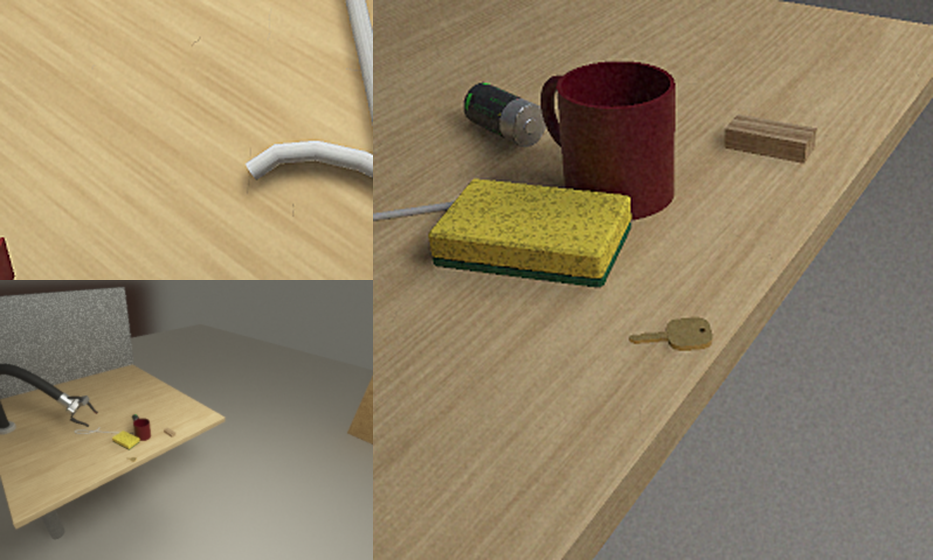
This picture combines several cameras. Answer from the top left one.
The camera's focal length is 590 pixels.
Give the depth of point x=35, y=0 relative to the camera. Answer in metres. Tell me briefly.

Looking through the camera, point x=35, y=0 is about 0.192m away.

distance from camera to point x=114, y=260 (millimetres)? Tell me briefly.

Relative to the camera, point x=114, y=260 sits at a depth of 169mm.

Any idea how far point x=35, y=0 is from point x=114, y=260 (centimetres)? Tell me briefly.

The distance of point x=35, y=0 from point x=114, y=260 is about 8.6cm.

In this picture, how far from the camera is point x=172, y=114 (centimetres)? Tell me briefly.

Point x=172, y=114 sits 17.1cm from the camera.

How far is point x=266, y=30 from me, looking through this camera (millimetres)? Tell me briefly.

Relative to the camera, point x=266, y=30 sits at a depth of 166mm.

